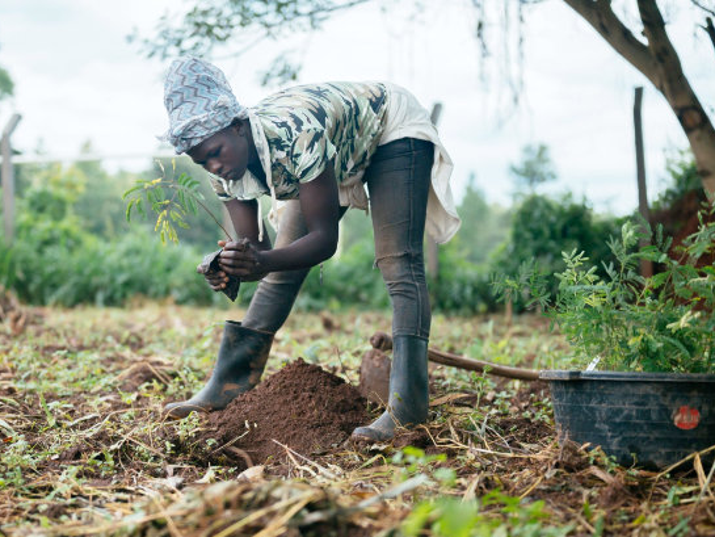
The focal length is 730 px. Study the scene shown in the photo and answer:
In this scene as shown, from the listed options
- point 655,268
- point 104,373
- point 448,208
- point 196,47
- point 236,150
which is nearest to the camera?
point 236,150

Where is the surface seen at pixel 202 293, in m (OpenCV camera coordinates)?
(-1.63, 0.26, 7.69)

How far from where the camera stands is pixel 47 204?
10.9 m

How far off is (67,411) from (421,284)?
1.33 metres

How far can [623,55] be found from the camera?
394cm

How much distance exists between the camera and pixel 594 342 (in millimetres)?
1786

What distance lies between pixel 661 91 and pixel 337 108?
8.44 feet

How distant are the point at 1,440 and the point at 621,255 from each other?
5.80 ft

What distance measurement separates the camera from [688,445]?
166 centimetres

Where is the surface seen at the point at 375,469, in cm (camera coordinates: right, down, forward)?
(5, 51, 184)

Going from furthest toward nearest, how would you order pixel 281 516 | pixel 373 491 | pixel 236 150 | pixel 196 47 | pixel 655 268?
1. pixel 655 268
2. pixel 196 47
3. pixel 236 150
4. pixel 373 491
5. pixel 281 516

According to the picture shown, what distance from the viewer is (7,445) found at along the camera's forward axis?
6.75 ft

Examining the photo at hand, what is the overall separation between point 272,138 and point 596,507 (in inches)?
50.1

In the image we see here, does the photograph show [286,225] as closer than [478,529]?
No

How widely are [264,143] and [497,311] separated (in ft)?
17.1

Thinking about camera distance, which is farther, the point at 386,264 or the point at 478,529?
the point at 386,264

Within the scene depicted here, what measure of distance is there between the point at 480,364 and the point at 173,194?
1188 mm

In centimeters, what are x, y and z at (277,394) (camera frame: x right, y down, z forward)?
(-26, 41, 239)

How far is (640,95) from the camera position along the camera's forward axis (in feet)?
17.3

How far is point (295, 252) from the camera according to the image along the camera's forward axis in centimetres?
205

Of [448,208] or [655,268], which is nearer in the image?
[448,208]

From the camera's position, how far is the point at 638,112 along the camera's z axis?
5.27m

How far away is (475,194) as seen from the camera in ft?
118
